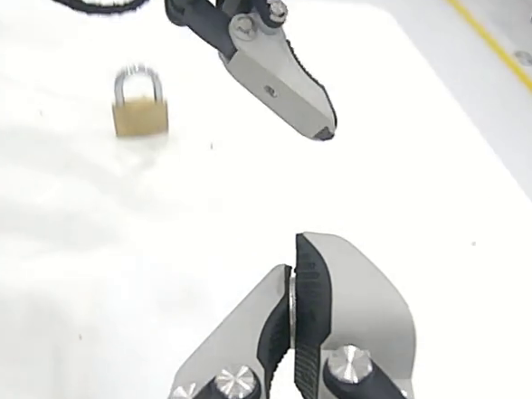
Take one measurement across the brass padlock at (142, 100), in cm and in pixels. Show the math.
Physical size ≈ 4.0 cm
Edge pixels: (115, 102), (163, 99)
Size in pixels = sqrt((163 - 115)^2 + (102 - 99)^2) = 48 px
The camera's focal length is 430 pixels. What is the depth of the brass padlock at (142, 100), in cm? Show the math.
Depth = focal length * physical size / size in pixels = 430 * 4.0 / 48 = 35.8 cm
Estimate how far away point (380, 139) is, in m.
0.432
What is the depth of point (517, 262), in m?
0.367
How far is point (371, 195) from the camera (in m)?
0.383
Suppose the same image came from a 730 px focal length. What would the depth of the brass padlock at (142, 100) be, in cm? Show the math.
Depth = focal length * physical size / size in pixels = 730 * 4.0 / 48 = 60.8 cm
